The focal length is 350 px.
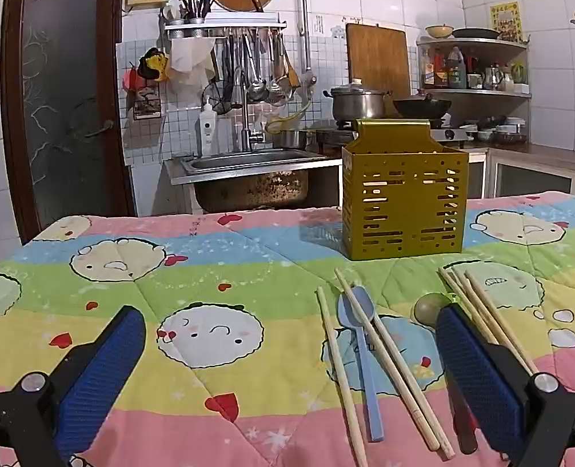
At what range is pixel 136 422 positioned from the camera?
0.619 ft

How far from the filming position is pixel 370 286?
1.164 ft

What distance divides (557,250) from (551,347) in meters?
0.213

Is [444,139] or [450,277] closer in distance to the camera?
[450,277]

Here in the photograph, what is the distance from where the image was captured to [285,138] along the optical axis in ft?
5.492

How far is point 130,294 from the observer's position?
349mm

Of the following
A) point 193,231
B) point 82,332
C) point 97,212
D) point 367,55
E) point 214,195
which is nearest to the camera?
point 82,332

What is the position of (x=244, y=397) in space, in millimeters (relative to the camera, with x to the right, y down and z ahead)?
(-29, 110, 217)

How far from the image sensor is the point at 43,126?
1341 mm

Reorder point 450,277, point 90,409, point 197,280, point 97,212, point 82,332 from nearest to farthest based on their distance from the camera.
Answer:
1. point 90,409
2. point 82,332
3. point 450,277
4. point 197,280
5. point 97,212

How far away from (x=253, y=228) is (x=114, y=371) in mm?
441

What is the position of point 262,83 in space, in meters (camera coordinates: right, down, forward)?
(-0.121, -0.709, 1.563)

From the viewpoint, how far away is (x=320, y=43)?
169.6 cm

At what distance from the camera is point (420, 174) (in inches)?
15.41

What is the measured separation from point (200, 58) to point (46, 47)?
2.642ft

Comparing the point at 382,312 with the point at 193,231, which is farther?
the point at 193,231

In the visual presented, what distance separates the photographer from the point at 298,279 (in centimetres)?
38.0

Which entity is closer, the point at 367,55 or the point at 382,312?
the point at 382,312

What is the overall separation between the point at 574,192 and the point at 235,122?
1.616 metres

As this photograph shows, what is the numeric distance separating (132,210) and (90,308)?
1.425 meters

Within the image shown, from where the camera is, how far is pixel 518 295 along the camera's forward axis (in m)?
0.298

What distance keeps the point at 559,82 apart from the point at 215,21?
1.975m

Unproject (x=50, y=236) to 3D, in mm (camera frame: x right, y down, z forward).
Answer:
(-400, 12, 501)
